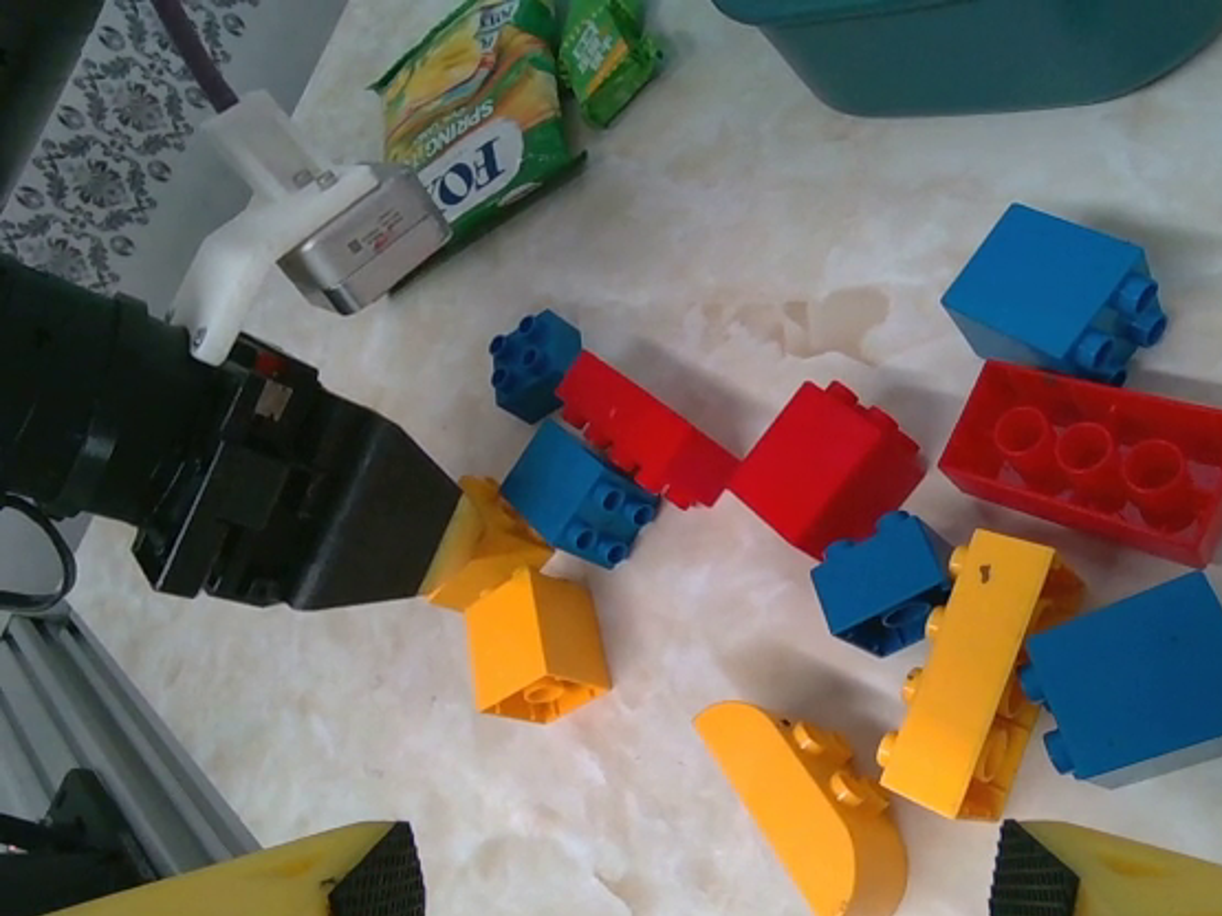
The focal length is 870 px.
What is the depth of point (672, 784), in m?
0.265
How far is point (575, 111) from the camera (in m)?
0.405
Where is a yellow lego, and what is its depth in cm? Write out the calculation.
Location: (824, 820)
Edge pixels: (755, 707), (888, 915)
Apparent span = √((888 - 755)² + (915 - 707)²) = 247 px
True span ≈ 5.9 cm
Distance = focal length · true span / apparent span = 870 · 5.9 / 247 = 20.8 cm
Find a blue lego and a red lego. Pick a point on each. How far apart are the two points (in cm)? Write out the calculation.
Blue lego: pixel (1053, 296), depth ≈ 20.9 cm
Red lego: pixel (1141, 472), depth ≈ 19.7 cm
Offset across the image ≈ 4.6 cm
Depth offset = 20.9 - 19.7 = 1.2 cm
Distance = √(offset across the image² + depth offset²) = √(4.6² + 1.2²) = 4.8 cm
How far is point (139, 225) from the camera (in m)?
0.611
